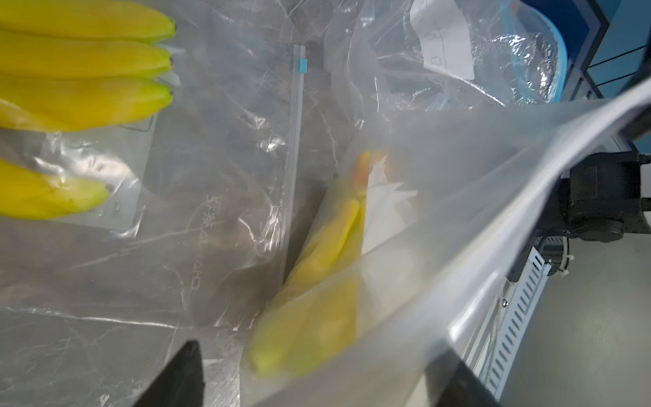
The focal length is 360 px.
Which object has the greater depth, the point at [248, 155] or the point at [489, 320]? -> point at [489, 320]
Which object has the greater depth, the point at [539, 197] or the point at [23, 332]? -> point at [23, 332]
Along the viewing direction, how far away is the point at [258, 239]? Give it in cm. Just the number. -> 34.0
